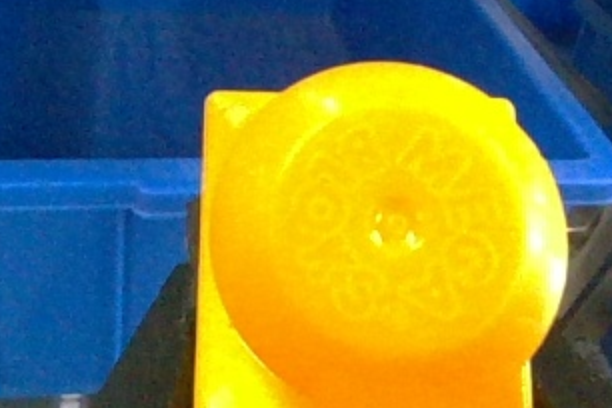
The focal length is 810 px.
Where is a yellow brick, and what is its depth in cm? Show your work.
Position in the image: (381, 321)
Endpoints: (196, 314), (546, 333)
Apparent size = sqrt((546 - 196)**2 + (333 - 314)**2) = 351 px
Actual size ~ 3.0 cm
Depth = focal length * actual size / apparent size = 810 * 3.0 / 351 = 6.9 cm
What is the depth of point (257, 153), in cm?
6.6
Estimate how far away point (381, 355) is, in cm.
6.4
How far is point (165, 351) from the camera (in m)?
0.071
